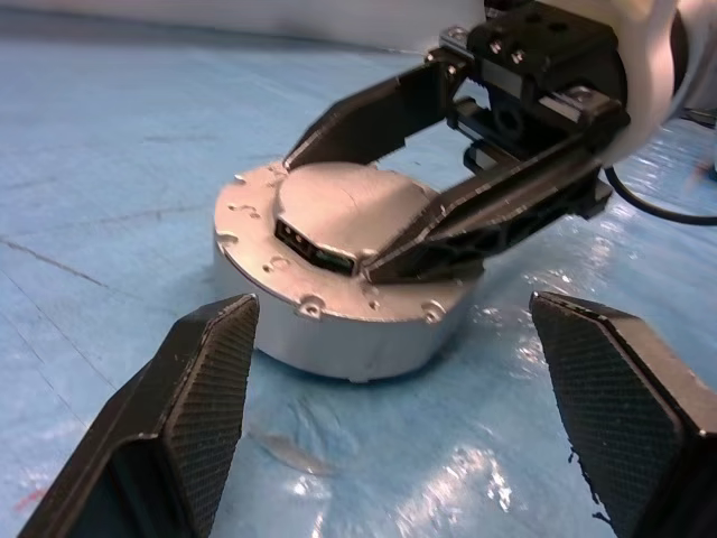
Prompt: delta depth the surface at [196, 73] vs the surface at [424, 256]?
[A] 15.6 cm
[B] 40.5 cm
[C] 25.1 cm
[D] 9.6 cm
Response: C

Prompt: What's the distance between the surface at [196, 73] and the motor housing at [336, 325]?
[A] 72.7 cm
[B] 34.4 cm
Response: B

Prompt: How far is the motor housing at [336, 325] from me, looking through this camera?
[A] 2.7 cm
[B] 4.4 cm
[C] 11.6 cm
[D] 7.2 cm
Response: C

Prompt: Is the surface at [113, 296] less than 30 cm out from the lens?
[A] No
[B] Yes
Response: B

